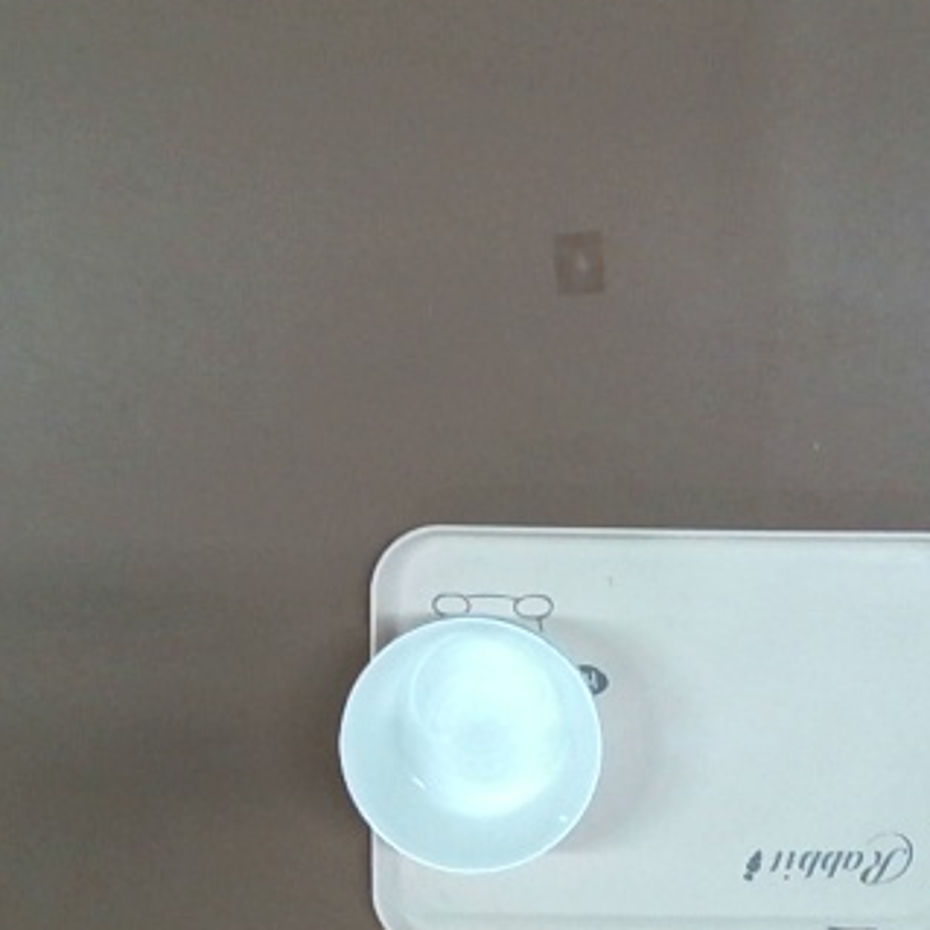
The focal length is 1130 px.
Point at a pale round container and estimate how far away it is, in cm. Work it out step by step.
Pixel: (470, 741)
Opposite edges: (339, 743), (599, 743)
Span in the image = 599 − 339 = 260 px
Actual span ≈ 11.9 cm
Distance = focal length × actual span / span in the image = 1130 × 11.9 / 260 = 51.7 cm
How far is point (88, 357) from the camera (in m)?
0.551
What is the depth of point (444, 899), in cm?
57.7
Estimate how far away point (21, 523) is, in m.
0.559
